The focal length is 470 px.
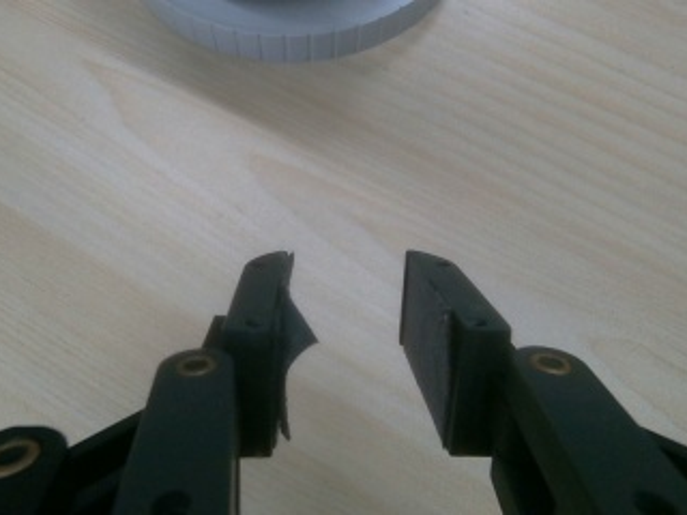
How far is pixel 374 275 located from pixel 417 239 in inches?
0.86

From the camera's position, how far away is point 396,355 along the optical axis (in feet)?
0.539

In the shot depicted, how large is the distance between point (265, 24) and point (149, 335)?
12.9 centimetres

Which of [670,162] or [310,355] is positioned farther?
[670,162]

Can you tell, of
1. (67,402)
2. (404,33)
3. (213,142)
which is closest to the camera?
(67,402)

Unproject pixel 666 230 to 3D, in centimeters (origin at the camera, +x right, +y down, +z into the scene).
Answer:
(12.3, -1.0, 18.8)

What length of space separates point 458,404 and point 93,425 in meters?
0.128

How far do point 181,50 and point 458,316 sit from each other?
6.88 inches

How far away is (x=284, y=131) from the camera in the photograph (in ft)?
0.609

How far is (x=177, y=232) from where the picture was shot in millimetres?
170

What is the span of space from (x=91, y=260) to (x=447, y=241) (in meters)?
0.132

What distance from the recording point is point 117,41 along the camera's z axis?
192 mm

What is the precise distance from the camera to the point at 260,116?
0.187m

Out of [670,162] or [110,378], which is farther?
[670,162]

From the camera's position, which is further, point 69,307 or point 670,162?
point 670,162

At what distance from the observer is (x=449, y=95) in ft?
0.647

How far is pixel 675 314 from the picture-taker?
0.178m

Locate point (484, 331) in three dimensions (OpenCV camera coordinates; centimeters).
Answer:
(2.2, 1.2, 7.5)

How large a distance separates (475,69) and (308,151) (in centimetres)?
8.1

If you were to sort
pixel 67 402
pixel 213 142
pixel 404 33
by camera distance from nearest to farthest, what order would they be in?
pixel 67 402 < pixel 213 142 < pixel 404 33

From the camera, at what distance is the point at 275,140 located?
0.605ft

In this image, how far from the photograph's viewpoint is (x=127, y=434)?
6.4cm

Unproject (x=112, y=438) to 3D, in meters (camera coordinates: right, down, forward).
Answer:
(-0.032, 0.025, 0.062)
